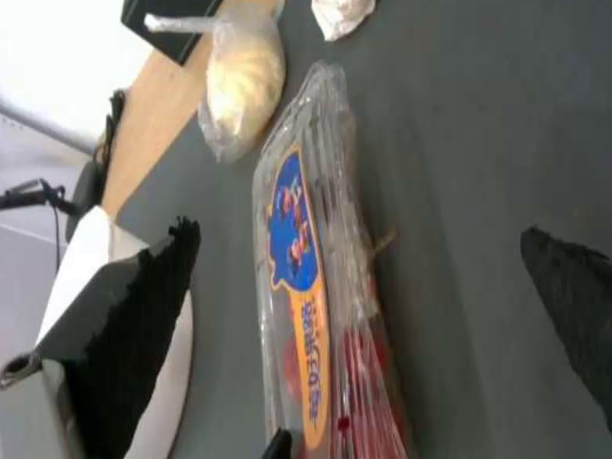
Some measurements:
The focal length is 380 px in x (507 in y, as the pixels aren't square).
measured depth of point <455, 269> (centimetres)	20
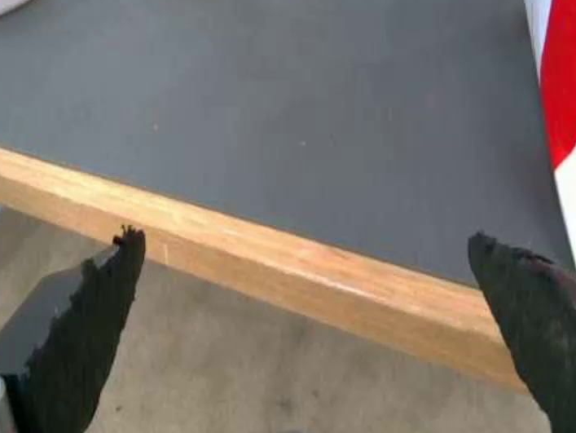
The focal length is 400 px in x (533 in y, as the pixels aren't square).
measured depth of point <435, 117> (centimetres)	27
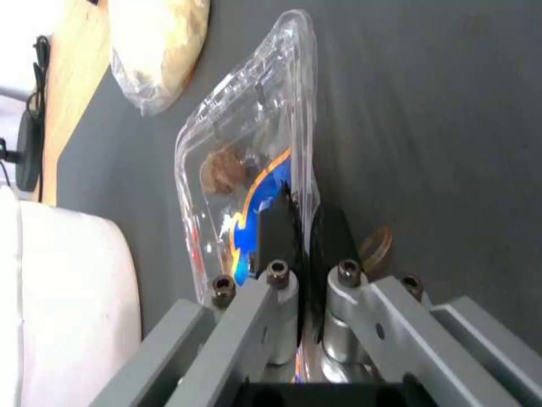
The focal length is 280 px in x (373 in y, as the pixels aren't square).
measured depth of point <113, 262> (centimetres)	26
